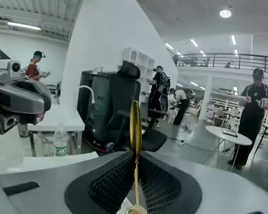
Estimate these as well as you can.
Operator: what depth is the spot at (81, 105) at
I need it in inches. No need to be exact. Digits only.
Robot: 67
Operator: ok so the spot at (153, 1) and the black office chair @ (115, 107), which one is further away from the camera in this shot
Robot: spot at (153, 1)
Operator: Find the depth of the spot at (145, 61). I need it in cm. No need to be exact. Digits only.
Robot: 285
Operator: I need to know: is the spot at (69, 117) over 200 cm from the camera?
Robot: No
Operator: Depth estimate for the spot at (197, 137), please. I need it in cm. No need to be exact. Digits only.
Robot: 258
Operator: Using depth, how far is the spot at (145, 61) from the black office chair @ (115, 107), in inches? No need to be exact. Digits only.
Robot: 89
